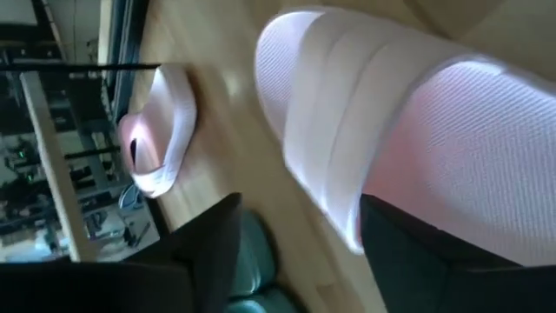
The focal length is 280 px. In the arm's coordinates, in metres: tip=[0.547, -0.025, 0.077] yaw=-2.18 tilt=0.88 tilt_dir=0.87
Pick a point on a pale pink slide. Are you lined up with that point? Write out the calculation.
Pale pink slide: at (412, 123)
Spot straight below the gripper: (392, 174)
Gap right in the picture ≈ 0.006 m
Gap up in the picture ≈ 0.028 m
Picture right, in the arm's axes = (cos(yaw), sin(yaw)) = (cos(-2.18), sin(-2.18)) = (-0.572, -0.820)
Picture up, in the arm's axes = (-sin(yaw), cos(yaw)) = (0.820, -0.572)
Move = gap right × picture right + gap up × picture up = 0.006 × (-0.572, -0.820) + 0.028 × (0.820, -0.572) = (0.020, -0.021) m
Goal = tip + move = (0.547, -0.025) + (0.020, -0.021) = (0.567, -0.046) m
Length of the move = √(0.020² + (-0.021)²) = 0.029 m
Lined up (within 0.02 m)? 0.029 ≥ 0.02, so no
